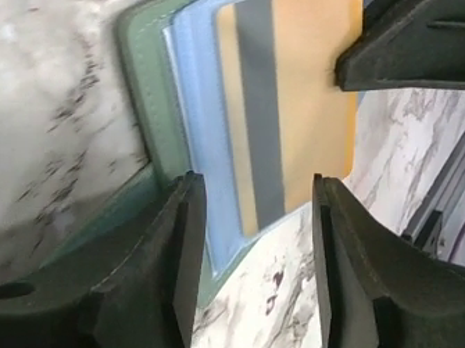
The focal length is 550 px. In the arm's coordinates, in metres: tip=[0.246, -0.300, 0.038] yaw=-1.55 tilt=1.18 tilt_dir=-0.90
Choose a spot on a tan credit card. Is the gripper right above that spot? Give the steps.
Tan credit card: at (285, 36)
Where the gripper would land: (181, 173)
Offset right in the image ≈ 0.029 m
Offset up in the image ≈ 0.038 m
Image right, in the arm's axes = (cos(yaw), sin(yaw)) = (cos(-1.55), sin(-1.55)) = (0.021, -1.000)
Image up, in the arm's axes = (-sin(yaw), cos(yaw)) = (1.000, 0.021)
Move = offset right × image right + offset up × image up = 0.029 × (0.021, -1.000) + 0.038 × (1.000, 0.021) = (0.039, -0.028) m
New position = tip + move = (0.246, -0.300) + (0.039, -0.028) = (0.285, -0.328) m
Distance to move = √(0.039² + (-0.028)²) = 0.048 m
Lined up (within 0.02 m)? 0.048 ≥ 0.02, so no
